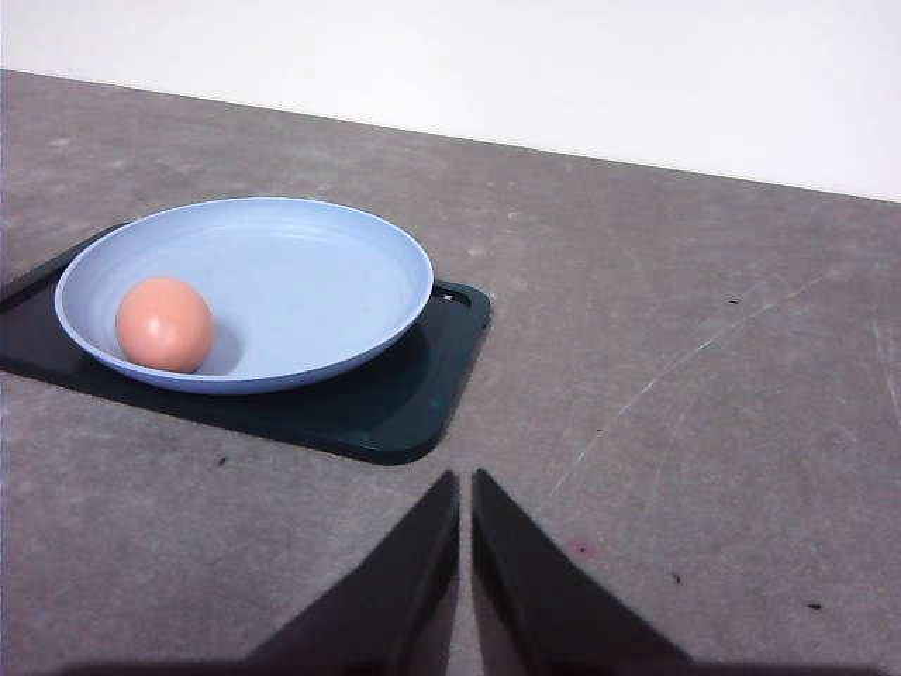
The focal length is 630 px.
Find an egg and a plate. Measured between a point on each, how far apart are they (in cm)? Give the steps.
Egg: pixel (164, 320), depth ≈ 29.4 cm
Plate: pixel (311, 285), depth ≈ 39.3 cm
Difference in the image plane ≈ 5.0 cm
Depth difference = 39.3 - 29.4 = 9.9 cm
Distance = √(difference in the image plane² + depth difference²) = √(5.0² + 9.9²) = 11.1 cm
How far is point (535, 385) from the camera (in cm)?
34.6
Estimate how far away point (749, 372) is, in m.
0.374
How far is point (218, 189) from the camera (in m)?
0.526
